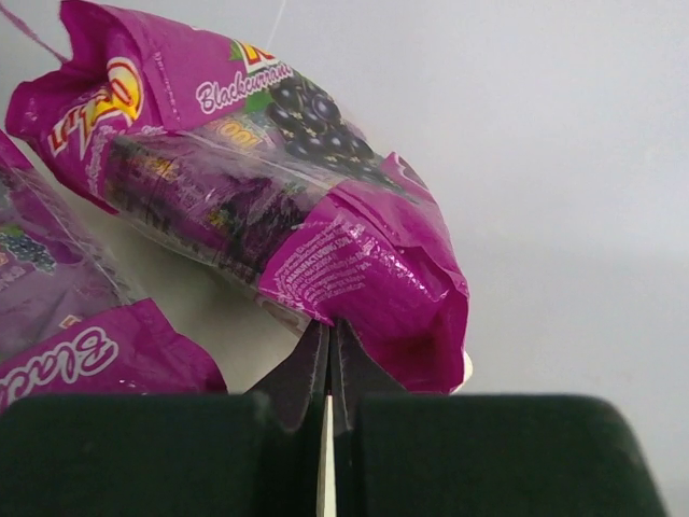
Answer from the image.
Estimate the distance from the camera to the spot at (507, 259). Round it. 42 cm
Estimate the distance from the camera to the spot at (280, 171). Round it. 14 cm
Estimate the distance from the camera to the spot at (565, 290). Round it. 43 cm
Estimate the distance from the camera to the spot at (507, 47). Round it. 32 cm
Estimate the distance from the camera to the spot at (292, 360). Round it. 10 cm
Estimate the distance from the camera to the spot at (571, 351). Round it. 47 cm
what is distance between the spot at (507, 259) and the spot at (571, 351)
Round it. 14 cm
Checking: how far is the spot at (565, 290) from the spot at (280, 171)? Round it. 37 cm
